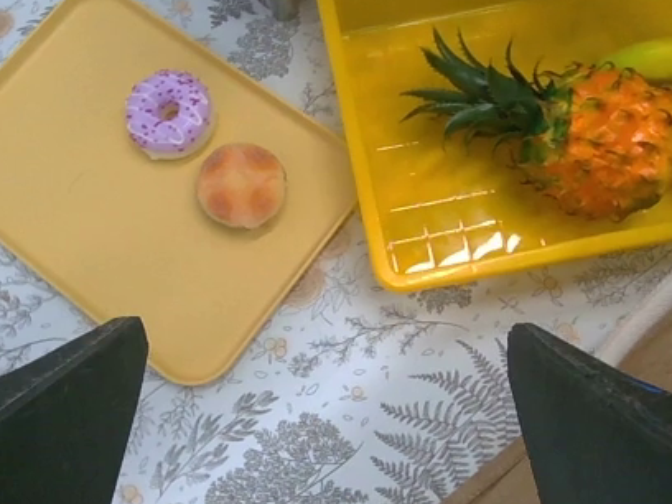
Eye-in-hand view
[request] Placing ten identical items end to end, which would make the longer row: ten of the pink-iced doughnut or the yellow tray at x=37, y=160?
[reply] the yellow tray
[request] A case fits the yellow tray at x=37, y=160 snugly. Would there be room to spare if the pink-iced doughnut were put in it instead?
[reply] yes
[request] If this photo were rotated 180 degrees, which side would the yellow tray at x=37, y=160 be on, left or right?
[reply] right
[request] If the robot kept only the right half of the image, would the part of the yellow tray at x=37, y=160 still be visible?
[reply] no
